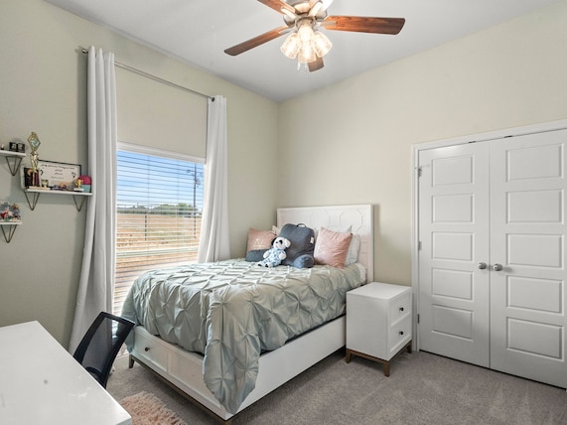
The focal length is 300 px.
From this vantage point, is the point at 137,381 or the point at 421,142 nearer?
the point at 137,381

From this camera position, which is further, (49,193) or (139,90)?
(139,90)

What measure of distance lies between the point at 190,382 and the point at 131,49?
9.39ft

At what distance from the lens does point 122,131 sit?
2776 millimetres

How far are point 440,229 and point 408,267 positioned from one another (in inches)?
19.1

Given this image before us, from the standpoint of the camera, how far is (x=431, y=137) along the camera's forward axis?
285 cm

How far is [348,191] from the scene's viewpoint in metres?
3.45

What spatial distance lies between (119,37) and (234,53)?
1.33 meters

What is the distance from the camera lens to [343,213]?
3.42m

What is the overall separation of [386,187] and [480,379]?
1.84m

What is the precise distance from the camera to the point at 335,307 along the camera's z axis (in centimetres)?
263

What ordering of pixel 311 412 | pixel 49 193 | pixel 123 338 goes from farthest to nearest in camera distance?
pixel 49 193 > pixel 311 412 > pixel 123 338

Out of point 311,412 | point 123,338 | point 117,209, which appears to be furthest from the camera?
point 117,209

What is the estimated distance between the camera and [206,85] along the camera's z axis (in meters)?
3.43

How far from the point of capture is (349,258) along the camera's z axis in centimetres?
317

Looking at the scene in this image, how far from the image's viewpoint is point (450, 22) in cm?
247

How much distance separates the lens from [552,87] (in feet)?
7.35

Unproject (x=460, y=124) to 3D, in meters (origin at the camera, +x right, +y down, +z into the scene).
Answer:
(1.61, -0.80, 2.68)

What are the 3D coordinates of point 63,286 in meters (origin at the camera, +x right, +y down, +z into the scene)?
(-1.73, 0.58, 2.44)

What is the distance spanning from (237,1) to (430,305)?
3085 mm

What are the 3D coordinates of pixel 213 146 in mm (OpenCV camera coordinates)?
(-773, -741, 3412)

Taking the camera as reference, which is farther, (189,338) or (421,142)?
(421,142)

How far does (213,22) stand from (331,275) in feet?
7.86
